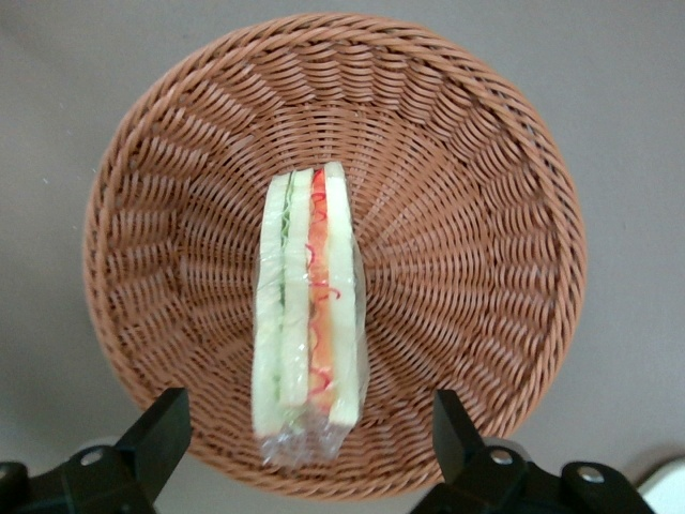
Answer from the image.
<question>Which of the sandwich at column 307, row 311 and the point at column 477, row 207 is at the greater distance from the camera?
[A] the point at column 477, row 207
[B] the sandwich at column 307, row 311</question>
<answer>[A] the point at column 477, row 207</answer>
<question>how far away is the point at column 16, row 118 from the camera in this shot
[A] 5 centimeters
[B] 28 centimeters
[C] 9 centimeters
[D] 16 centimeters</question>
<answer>[B] 28 centimeters</answer>
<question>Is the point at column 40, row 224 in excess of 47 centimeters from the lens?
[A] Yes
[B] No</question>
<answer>[B] No</answer>
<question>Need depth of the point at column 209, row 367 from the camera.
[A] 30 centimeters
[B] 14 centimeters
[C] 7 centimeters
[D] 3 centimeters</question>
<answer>[A] 30 centimeters</answer>
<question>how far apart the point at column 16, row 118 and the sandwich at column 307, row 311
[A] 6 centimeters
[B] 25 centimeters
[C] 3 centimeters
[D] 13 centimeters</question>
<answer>[B] 25 centimeters</answer>
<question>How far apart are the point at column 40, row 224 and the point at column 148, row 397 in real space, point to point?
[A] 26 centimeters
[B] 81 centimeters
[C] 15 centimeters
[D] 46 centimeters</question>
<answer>[C] 15 centimeters</answer>
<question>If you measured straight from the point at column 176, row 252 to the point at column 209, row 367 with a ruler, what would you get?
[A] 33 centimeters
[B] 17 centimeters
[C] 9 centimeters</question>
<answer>[C] 9 centimeters</answer>
